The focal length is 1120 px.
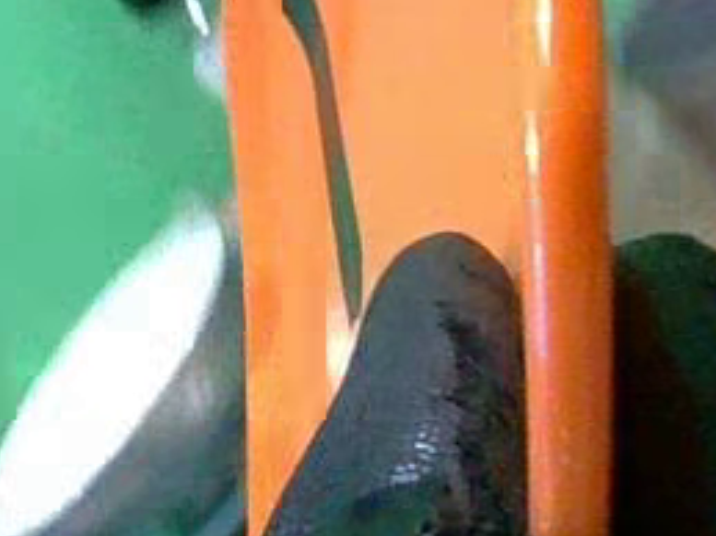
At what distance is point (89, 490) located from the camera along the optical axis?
457mm

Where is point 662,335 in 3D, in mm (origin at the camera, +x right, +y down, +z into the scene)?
(20, 4, 71)

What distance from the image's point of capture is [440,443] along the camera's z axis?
64 millimetres

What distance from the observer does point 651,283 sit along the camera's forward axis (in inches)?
3.02

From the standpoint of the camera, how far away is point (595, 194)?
63mm

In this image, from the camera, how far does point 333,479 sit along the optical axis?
0.066 meters

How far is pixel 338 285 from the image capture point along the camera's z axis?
17.4cm

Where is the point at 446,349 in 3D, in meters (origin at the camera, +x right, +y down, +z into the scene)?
(0.006, 0.005, 0.071)

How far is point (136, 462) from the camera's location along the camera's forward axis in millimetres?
459

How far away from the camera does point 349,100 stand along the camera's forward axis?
16.0cm

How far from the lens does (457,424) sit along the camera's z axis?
2.58 inches
